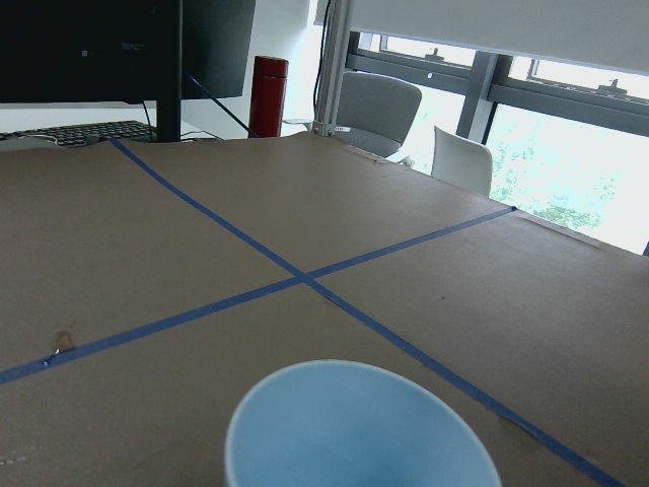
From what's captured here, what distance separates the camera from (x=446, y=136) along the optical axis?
5.683 feet

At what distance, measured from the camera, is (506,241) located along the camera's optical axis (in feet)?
1.79

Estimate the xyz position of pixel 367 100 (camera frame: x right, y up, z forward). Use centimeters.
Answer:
(20.3, 66.6, 221.2)

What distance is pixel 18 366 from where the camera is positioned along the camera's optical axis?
0.834 ft

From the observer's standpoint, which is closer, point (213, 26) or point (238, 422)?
point (238, 422)

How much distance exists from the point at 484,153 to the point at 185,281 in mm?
1381

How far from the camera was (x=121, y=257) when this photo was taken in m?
0.38

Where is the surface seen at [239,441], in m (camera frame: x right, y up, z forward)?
(-0.027, -0.064, 0.149)

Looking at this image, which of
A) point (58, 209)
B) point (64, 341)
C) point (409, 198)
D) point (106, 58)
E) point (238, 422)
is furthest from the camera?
point (106, 58)

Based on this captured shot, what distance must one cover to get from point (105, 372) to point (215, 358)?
61mm

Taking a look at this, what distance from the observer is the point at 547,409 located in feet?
0.95

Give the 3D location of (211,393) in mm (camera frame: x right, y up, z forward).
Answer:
(-63, -84, 260)

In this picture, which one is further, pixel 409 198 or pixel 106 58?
pixel 106 58

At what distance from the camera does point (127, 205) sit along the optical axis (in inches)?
18.65

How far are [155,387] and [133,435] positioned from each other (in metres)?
0.03

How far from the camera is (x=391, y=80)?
6.970 ft

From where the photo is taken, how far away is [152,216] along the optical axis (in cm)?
45.8

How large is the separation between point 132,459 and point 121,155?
0.49m

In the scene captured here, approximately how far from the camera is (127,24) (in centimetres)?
72.6

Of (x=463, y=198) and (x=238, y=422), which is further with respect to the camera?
(x=463, y=198)

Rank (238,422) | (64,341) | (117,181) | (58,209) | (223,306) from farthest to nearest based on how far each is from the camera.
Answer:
(117,181) → (58,209) → (223,306) → (64,341) → (238,422)

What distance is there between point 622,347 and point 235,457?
0.35 metres

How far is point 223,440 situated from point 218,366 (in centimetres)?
5.5
